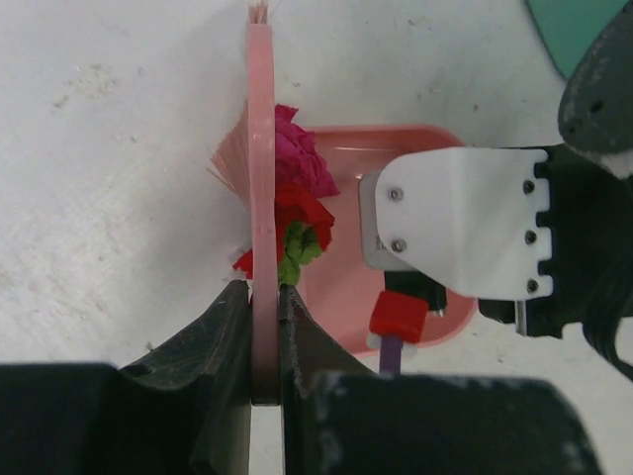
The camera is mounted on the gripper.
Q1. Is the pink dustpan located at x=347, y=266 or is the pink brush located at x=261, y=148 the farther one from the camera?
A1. the pink dustpan

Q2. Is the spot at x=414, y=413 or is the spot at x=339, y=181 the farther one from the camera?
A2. the spot at x=339, y=181

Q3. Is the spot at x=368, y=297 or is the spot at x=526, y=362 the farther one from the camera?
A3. the spot at x=526, y=362

